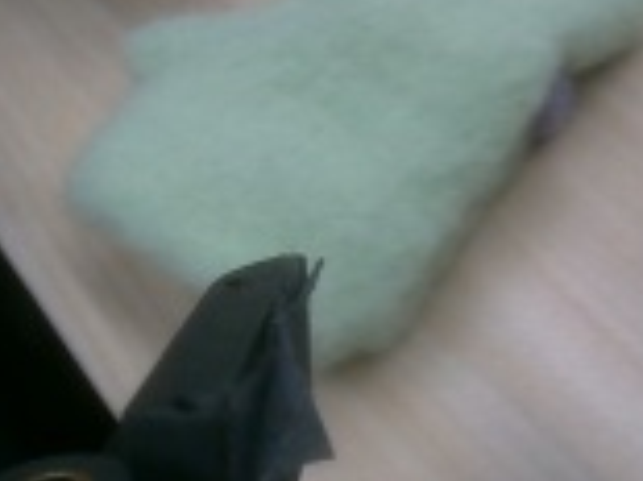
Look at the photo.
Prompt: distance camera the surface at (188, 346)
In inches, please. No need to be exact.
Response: 3 inches

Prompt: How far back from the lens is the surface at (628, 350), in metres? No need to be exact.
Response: 0.15 metres

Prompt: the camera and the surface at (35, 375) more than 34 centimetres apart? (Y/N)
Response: N

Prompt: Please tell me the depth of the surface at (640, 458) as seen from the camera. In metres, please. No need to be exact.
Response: 0.14 metres

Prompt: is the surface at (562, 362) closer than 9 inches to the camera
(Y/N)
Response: Y

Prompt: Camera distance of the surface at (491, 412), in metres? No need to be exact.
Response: 0.15 metres

